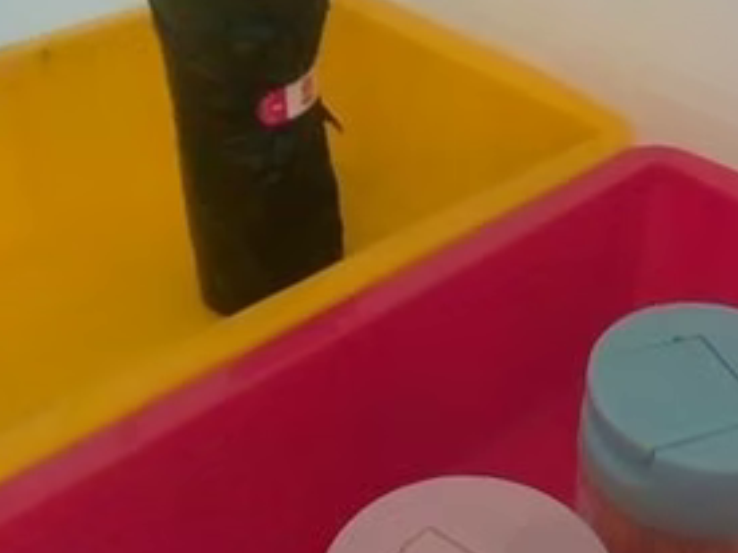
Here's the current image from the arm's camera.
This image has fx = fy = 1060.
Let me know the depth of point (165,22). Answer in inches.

11.8 inches

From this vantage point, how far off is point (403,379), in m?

0.266 metres

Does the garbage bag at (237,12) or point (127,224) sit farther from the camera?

point (127,224)

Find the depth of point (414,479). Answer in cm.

28.7 centimetres

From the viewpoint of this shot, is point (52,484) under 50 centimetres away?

yes

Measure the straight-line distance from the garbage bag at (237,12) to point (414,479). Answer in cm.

13.3 centimetres

